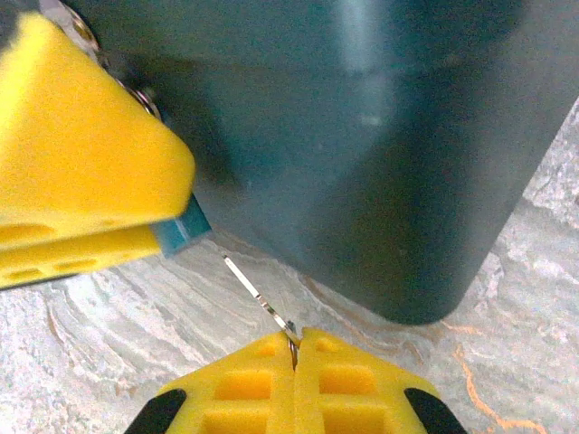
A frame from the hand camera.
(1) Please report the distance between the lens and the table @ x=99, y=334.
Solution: 16.2 cm from the camera.
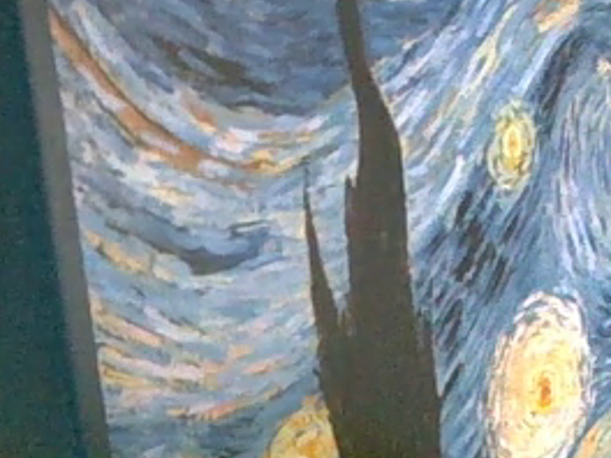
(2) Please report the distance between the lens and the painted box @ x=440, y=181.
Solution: 8.8 cm from the camera.
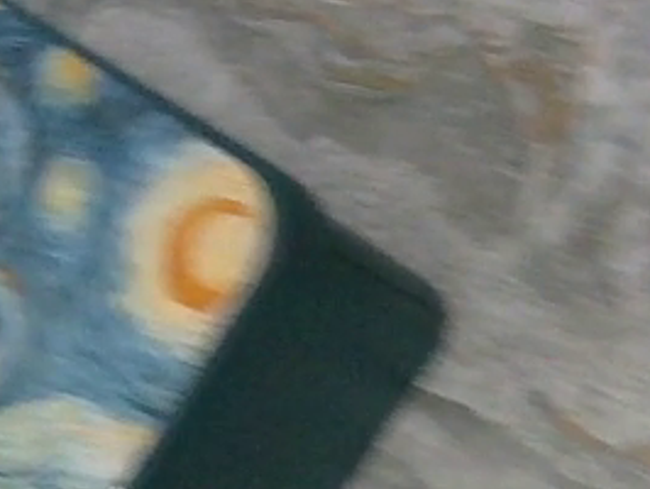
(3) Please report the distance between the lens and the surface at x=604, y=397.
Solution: 19.7 cm from the camera.
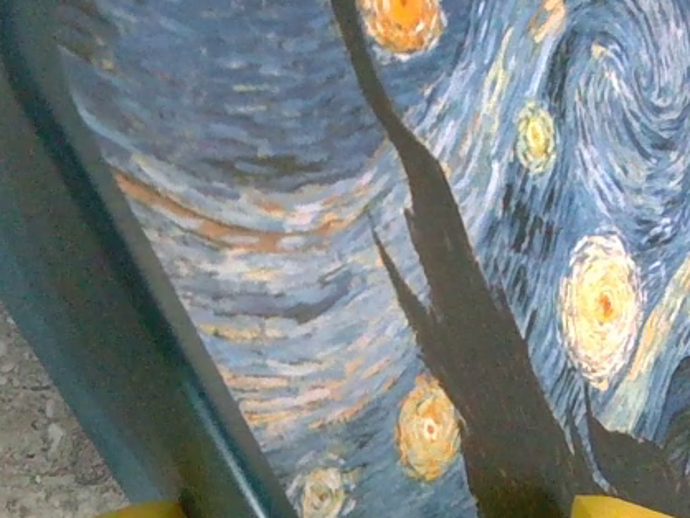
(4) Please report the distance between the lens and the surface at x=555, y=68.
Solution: 9.0 cm from the camera.
